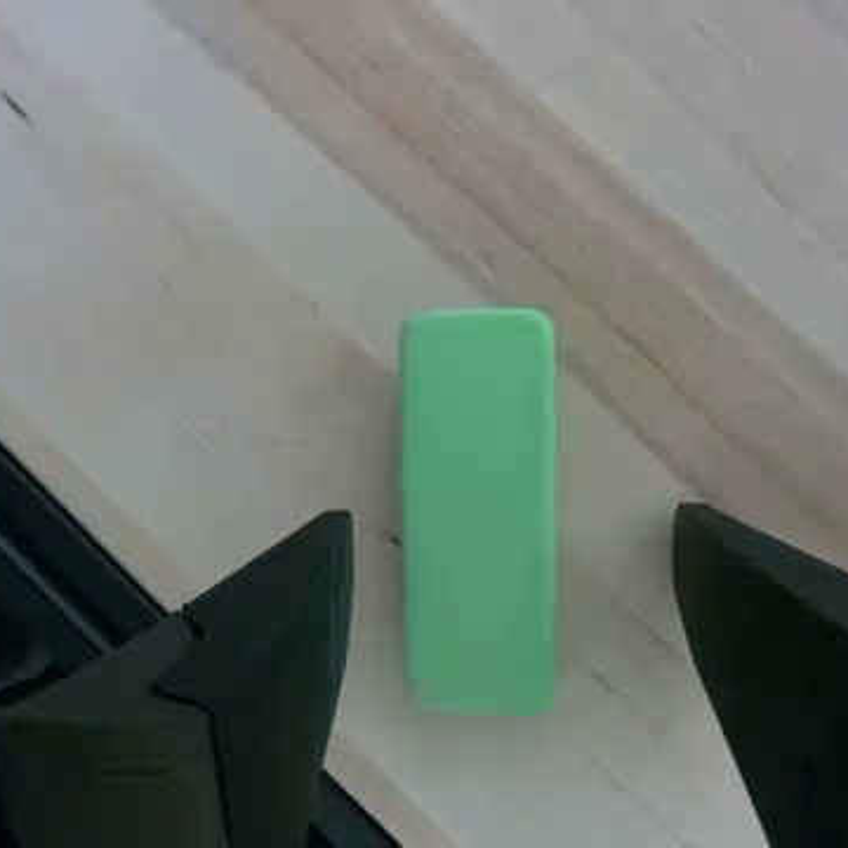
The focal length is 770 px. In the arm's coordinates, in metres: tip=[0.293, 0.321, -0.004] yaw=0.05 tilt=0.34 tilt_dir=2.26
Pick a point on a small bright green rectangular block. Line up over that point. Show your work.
Small bright green rectangular block: at (477, 352)
Where the gripper would land: (528, 550)
Offset right in the picture ≈ -0.008 m
Offset up in the picture ≈ 0.028 m
Picture right, in the arm's axes = (cos(yaw), sin(yaw)) = (cos(0.05), sin(0.05)) = (0.999, 0.050)
Picture up, in the arm's axes = (-sin(yaw), cos(yaw)) = (-0.050, 0.999)
Move = offset right × picture right + offset up × picture up = -0.008 × (0.999, 0.050) + 0.028 × (-0.050, 0.999) = (-0.009, 0.028) m
Target = tip + move = (0.293, 0.321) + (-0.009, 0.028) = (0.284, 0.349) m
Distance to move = √((-0.009)² + 0.028²) = 0.029 m
Lined up before the move (within 0.02 m)? 0.029 ≥ 0.02, so no
